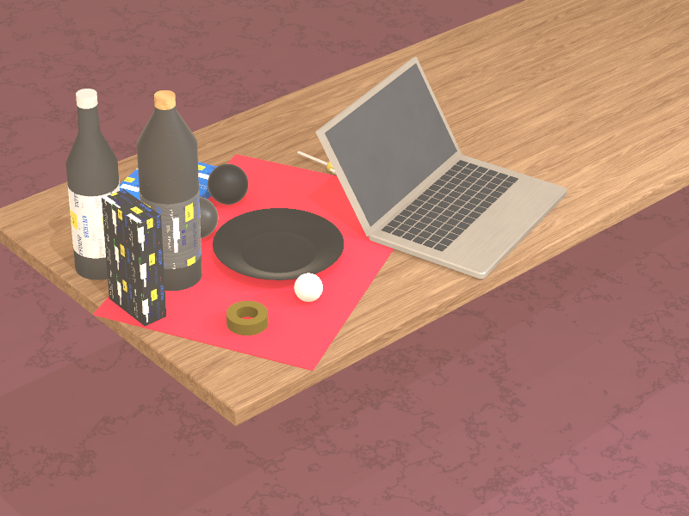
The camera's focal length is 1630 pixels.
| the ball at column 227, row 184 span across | 0.07 m |
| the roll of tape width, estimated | 0.06 m |
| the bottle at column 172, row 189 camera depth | 2.37 m |
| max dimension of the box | 0.19 m |
